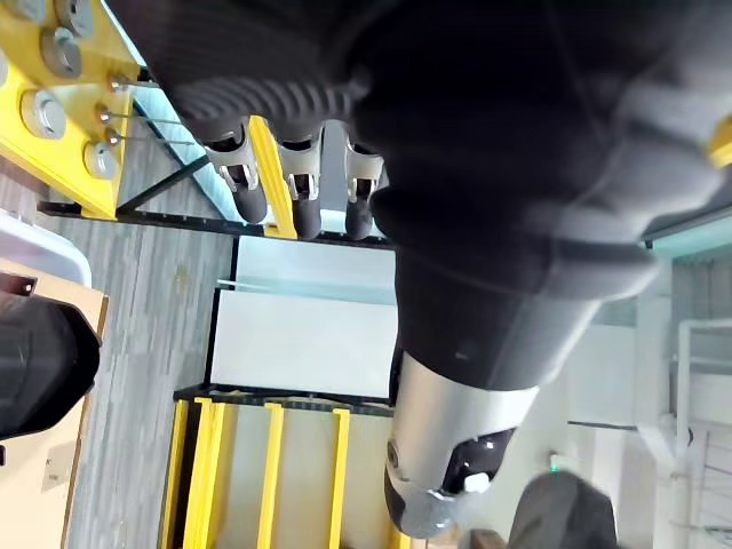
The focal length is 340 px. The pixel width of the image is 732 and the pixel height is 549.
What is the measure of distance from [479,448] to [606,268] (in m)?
0.06

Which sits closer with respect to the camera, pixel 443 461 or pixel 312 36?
pixel 312 36

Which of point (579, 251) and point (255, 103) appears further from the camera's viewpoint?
point (255, 103)

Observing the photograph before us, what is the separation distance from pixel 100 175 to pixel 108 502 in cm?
125.8

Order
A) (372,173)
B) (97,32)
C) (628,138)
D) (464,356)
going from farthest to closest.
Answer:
(97,32) > (372,173) > (464,356) > (628,138)

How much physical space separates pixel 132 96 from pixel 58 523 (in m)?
0.99

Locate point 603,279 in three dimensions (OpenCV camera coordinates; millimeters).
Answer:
(42, -1, 65)

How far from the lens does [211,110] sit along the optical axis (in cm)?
10.1

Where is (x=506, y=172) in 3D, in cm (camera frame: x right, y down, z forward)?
(2.2, -1.9, 5.9)

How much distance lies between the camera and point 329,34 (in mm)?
67

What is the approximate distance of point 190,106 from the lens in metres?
0.10

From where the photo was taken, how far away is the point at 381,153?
0.262 ft

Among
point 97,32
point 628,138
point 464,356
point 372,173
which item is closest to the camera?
point 628,138

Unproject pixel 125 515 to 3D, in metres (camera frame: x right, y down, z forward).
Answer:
(-1.054, 0.960, 1.452)

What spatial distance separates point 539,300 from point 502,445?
0.169 feet

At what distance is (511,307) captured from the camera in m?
0.07

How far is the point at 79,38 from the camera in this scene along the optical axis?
2.353ft

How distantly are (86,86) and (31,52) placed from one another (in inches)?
5.78

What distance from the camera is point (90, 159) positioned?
803mm

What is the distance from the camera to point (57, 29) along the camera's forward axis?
0.65 m

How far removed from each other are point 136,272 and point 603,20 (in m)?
1.65

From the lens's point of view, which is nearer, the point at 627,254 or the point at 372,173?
the point at 627,254

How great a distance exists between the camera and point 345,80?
0.246 feet
